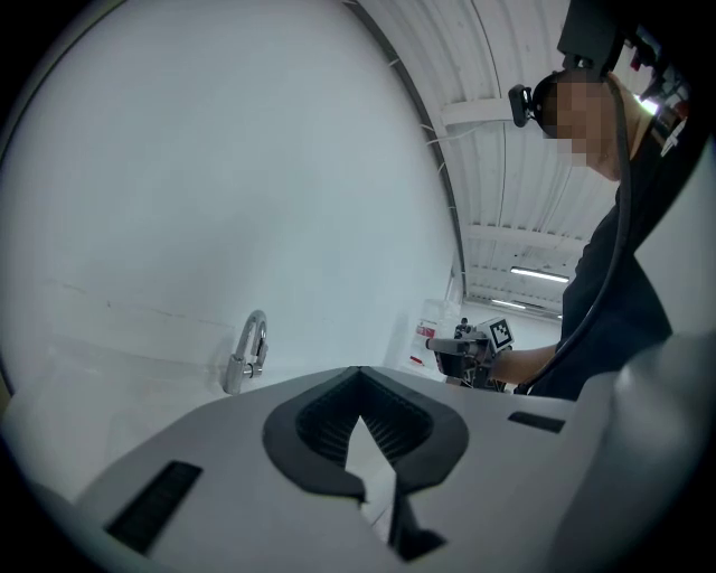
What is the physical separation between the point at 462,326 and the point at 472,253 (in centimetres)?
262.6

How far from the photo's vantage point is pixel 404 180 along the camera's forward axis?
1.018 meters

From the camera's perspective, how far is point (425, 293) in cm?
176.1

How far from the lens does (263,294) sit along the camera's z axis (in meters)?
0.473

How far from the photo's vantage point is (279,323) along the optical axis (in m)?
0.529

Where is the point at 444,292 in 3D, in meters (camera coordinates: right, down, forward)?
(1.445, 0.118, 2.634)

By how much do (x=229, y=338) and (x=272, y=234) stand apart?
328 mm

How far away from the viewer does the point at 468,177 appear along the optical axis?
161.9 cm

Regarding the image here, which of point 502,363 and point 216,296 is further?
point 216,296

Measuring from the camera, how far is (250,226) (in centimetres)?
40.7

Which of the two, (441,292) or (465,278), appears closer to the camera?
(441,292)

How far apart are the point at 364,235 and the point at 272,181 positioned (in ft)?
1.550

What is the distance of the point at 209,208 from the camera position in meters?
0.315

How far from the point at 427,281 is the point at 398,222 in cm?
93.4

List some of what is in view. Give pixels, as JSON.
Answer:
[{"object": "strip light", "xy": [542, 274]}]

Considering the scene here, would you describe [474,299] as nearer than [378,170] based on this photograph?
No

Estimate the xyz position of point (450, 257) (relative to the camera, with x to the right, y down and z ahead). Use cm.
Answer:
(154.1, -46.1, 259.9)

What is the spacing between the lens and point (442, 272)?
2271 mm
